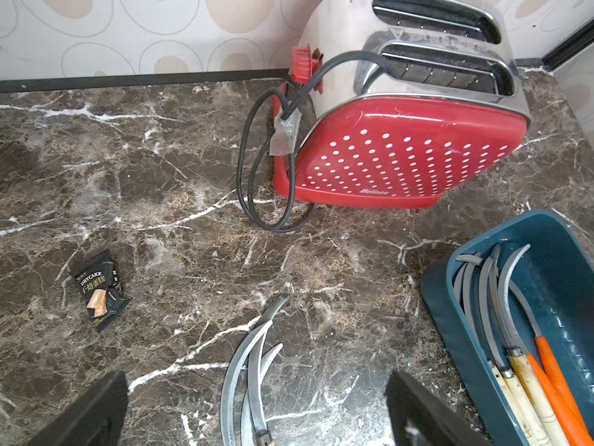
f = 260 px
Suppose the orange-handled sickle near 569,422 gets packed so it sits right over the small black snack packet near 96,278. In the photo, does the orange-handled sickle move left or right? -> left
Would nudging the camera rightward bring the orange-handled sickle closer to the middle of the view? -> yes
If one sentence says the small black snack packet near 96,278 is not left of centre and another says the small black snack packet near 96,278 is not right of centre, which sentence is correct, the first or the second? -> the second
If the photo is trimmed a little at a time from the top, which of the orange-handled sickle or the small black snack packet near 96,278 gets cut off first? -> the small black snack packet
